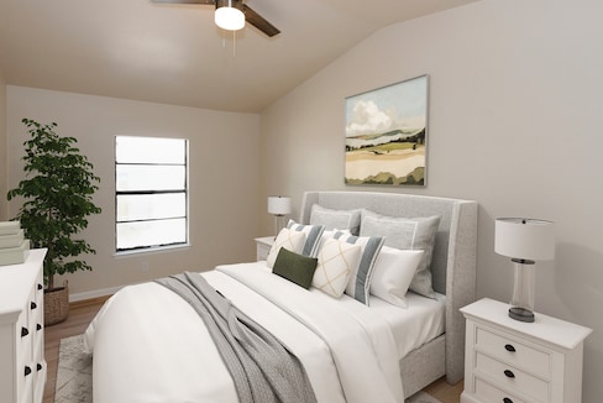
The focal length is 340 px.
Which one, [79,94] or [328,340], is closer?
[328,340]

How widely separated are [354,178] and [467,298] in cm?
153

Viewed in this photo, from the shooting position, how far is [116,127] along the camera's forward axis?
4119 millimetres

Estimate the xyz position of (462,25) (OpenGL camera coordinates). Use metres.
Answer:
(1.23, 1.34, -2.53)

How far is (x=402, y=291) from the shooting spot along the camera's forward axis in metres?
2.36

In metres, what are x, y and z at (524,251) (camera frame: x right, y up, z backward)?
(1.23, -0.27, -1.90)

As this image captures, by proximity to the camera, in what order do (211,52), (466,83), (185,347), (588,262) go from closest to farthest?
(185,347) < (588,262) < (466,83) < (211,52)

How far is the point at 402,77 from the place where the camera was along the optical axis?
302 cm

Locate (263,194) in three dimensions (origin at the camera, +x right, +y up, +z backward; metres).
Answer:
(-0.56, 0.12, -5.15)

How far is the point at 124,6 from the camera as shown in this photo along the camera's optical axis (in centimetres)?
261

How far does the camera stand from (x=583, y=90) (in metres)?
1.97

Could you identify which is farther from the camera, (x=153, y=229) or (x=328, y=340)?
(x=153, y=229)

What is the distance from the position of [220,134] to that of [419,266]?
338 centimetres

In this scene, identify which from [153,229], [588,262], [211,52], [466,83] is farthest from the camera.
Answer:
[153,229]

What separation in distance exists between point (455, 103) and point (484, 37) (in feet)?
1.60

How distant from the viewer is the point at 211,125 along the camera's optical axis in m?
4.76

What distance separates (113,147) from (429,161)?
3.57 meters

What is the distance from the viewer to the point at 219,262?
16.4ft

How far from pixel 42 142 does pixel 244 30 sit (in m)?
2.31

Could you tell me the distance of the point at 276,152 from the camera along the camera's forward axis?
4813 mm

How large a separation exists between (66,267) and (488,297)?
3.73 meters

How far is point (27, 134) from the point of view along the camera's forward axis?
3.65 metres
